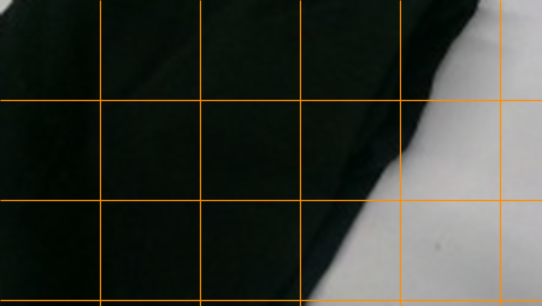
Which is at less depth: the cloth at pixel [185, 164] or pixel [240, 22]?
The cloth at pixel [185, 164]
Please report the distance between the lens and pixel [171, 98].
261 millimeters
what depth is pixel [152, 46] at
284 millimeters
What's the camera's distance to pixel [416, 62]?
246 millimeters
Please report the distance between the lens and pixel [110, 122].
257 millimeters
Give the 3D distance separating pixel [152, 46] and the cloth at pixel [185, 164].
72 millimeters
